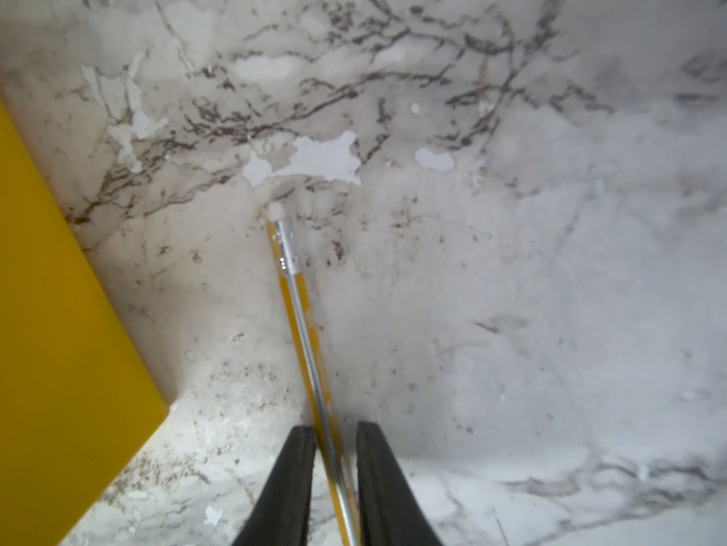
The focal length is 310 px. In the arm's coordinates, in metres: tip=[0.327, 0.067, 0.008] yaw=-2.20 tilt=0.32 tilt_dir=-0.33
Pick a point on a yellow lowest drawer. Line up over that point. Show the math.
Yellow lowest drawer: pixel (25, 406)
Where the gripper would land: (328, 442)
Error right in the picture ≈ -0.062 m
Error up in the picture ≈ 0.027 m
Picture right, in the arm's axes = (cos(yaw), sin(yaw)) = (cos(-2.20), sin(-2.20)) = (-0.589, -0.808)
Picture up, in the arm's axes = (-sin(yaw), cos(yaw)) = (0.808, -0.589)
Move = error right * picture right + error up * picture up = -0.062 * (-0.589, -0.808) + 0.027 * (0.808, -0.589) = (0.058, 0.034) m
Target = tip + move = (0.327, 0.067) + (0.058, 0.034) = (0.385, 0.101) m
Length of the move = sqrt(0.058^2 + 0.034^2) = 0.067 m
Lined up already (within 0.02 m)? 0.067 >= 0.02, so no
